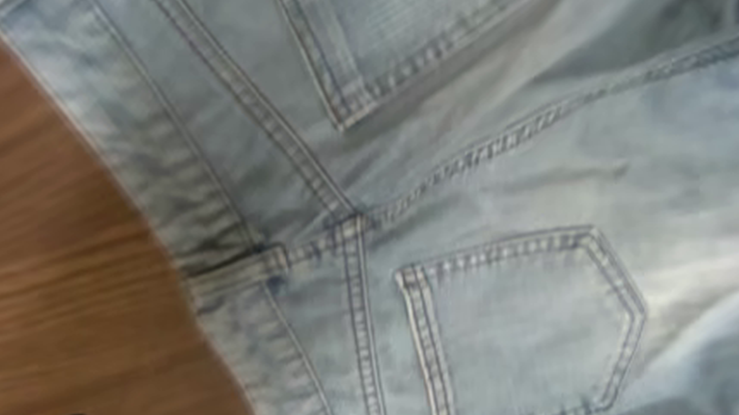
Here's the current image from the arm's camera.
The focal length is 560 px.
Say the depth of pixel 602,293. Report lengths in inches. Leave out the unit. 12.4
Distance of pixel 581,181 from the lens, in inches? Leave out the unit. 11.7
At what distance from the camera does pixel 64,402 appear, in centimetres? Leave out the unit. 28.9
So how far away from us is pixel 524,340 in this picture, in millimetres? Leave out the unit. 317
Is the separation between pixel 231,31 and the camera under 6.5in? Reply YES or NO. NO
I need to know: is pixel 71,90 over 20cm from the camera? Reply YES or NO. YES
